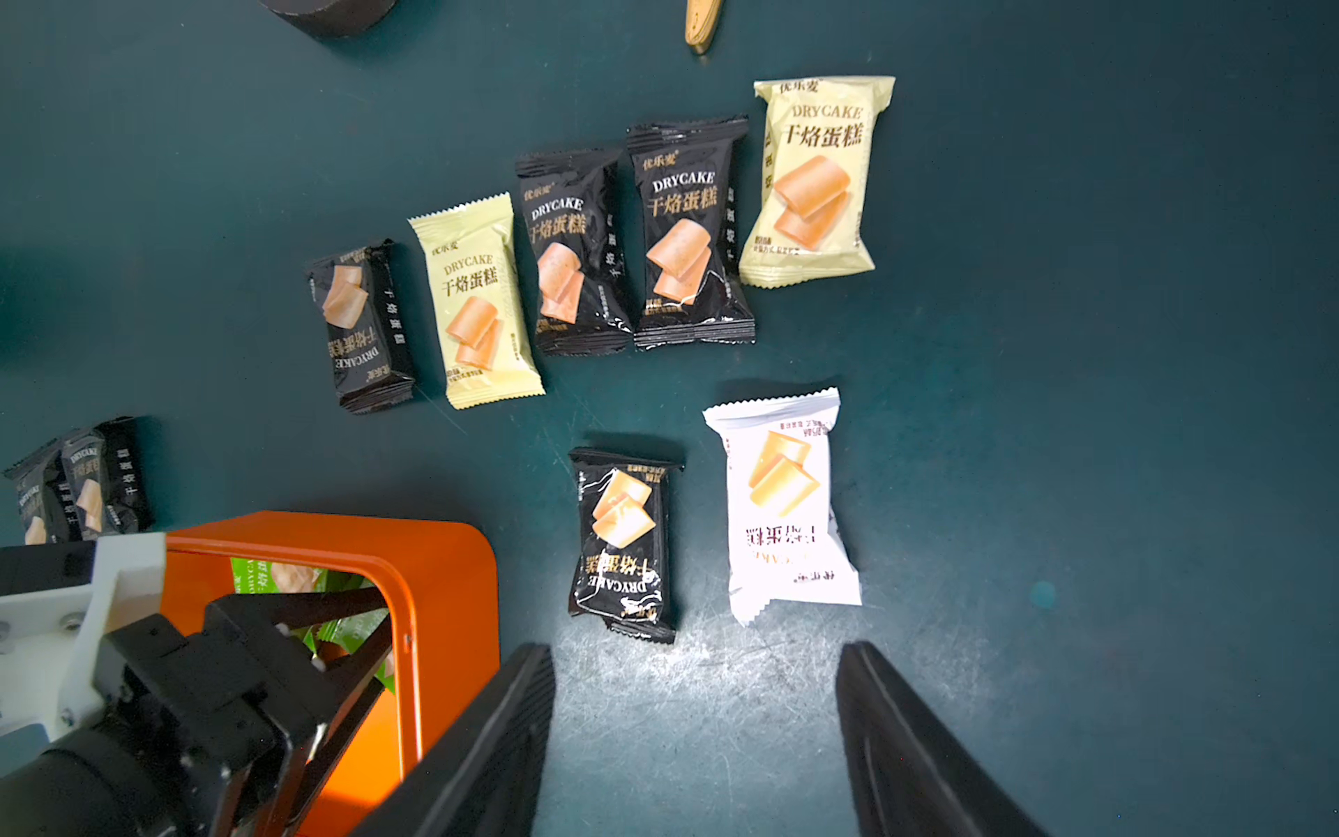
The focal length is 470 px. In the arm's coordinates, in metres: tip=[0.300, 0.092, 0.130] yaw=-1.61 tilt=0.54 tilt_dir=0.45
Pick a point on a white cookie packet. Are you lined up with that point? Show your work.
White cookie packet: pixel (788, 553)
Going straight down, the gripper lands at: (743, 543)
Offset right in the image ≈ 0.019 m
Offset up in the image ≈ -0.002 m
Image right, in the arm's axes = (cos(yaw), sin(yaw)) = (cos(-1.61), sin(-1.61)) = (-0.039, -0.999)
Image up, in the arm's axes = (-sin(yaw), cos(yaw)) = (0.999, -0.039)
Move = offset right · image right + offset up · image up = 0.019 · (-0.039, -0.999) + (-0.002) · (0.999, -0.039) = (-0.003, -0.019) m
Target = tip + move = (0.300, 0.092) + (-0.003, -0.019) = (0.297, 0.073) m
Length of the move = √((-0.003)² + (-0.019)²) = 0.019 m
Lined up (within 0.02 m)? 0.019 < 0.02, so yes
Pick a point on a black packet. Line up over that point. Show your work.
Black packet: pixel (681, 152)
Going straight down, the gripper lands at: (743, 543)
Offset right in the image ≈ -0.027 m
Offset up in the image ≈ 0.156 m
Image right, in the arm's axes = (cos(yaw), sin(yaw)) = (cos(-1.61), sin(-1.61)) = (-0.039, -0.999)
Image up, in the arm's axes = (-sin(yaw), cos(yaw)) = (0.999, -0.039)
Move = offset right · image right + offset up · image up = -0.027 · (-0.039, -0.999) + 0.156 · (0.999, -0.039) = (0.157, 0.021) m
Target = tip + move = (0.300, 0.092) + (0.157, 0.021) = (0.457, 0.113) m
Length of the move = √(0.157² + 0.021²) = 0.158 m
Lined up before moving (within 0.02 m)? 0.158 ≥ 0.02, so no
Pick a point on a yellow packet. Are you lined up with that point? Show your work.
Yellow packet: pixel (802, 245)
Going straight down, the gripper lands at: (743, 543)
Offset right in the image ≈ 0.024 m
Offset up in the image ≈ 0.115 m
Image right, in the arm's axes = (cos(yaw), sin(yaw)) = (cos(-1.61), sin(-1.61)) = (-0.039, -0.999)
Image up, in the arm's axes = (-sin(yaw), cos(yaw)) = (0.999, -0.039)
Move = offset right · image right + offset up · image up = 0.024 · (-0.039, -0.999) + 0.115 · (0.999, -0.039) = (0.114, -0.028) m
Target = tip + move = (0.300, 0.092) + (0.114, -0.028) = (0.414, 0.064) m
Length of the move = √(0.114² + (-0.028)²) = 0.117 m
Lined up (within 0.02 m)? 0.117 ≥ 0.02, so no
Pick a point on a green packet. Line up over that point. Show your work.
Green packet: pixel (258, 577)
Going straight down, the gripper lands at: (743, 543)
Offset right in the image ≈ -0.279 m
Offset up in the image ≈ -0.039 m
Image right, in the arm's axes = (cos(yaw), sin(yaw)) = (cos(-1.61), sin(-1.61)) = (-0.039, -0.999)
Image up, in the arm's axes = (-sin(yaw), cos(yaw)) = (0.999, -0.039)
Move = offset right · image right + offset up · image up = -0.279 · (-0.039, -0.999) + (-0.039) · (0.999, -0.039) = (-0.028, 0.280) m
Target = tip + move = (0.300, 0.092) + (-0.028, 0.280) = (0.272, 0.372) m
Length of the move = √((-0.028)² + 0.280²) = 0.281 m
Lined up before moving (within 0.02 m)? 0.281 ≥ 0.02, so no
